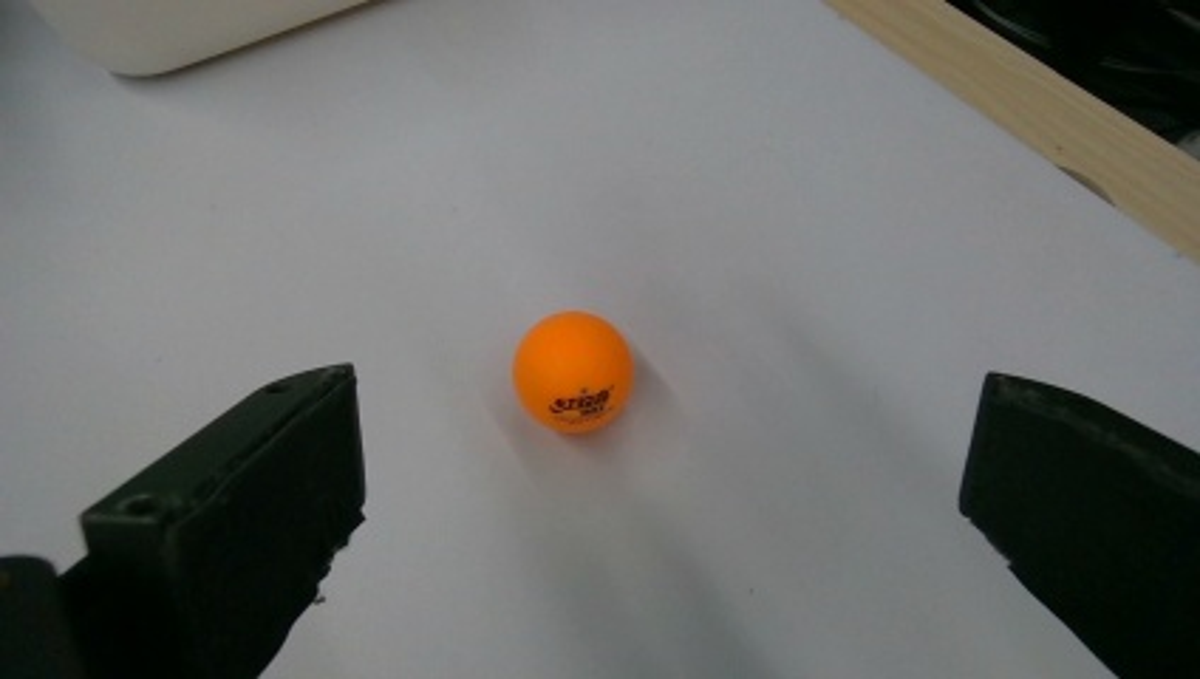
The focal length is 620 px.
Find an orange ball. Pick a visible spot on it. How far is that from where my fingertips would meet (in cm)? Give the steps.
Where the fingertips would meet: pixel (647, 375), depth ≈ 11.2 cm
Orange ball: pixel (573, 363), depth ≈ 18.9 cm
Ahead = object depth - fingertip depth = 18.9 - 11.2 = 7.7 cm
Right of the fingertips ≈ -1.7 cm
Down from the fingertips ≈ 0.1 cm
Distance = sqrt(ahead^2 + right^2 + down^2) = sqrt(7.7^2 + (-1.7)^2 + 0.1^2) = 7.9 cm
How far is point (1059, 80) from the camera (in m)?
0.350
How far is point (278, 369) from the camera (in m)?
0.226
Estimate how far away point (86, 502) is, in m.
0.201
